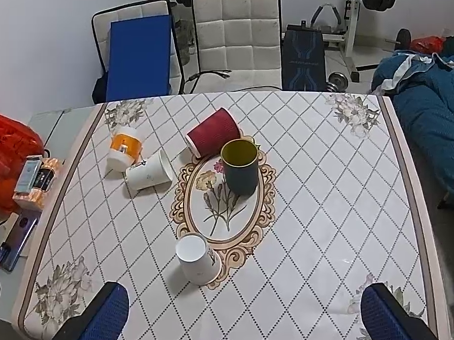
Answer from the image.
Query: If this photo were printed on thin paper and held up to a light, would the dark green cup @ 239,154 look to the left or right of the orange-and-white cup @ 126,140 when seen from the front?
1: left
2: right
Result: 2
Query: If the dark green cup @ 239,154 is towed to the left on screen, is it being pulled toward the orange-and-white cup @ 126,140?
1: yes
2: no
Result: 1
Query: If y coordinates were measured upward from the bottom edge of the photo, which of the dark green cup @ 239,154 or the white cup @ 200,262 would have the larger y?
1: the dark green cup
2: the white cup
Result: 1
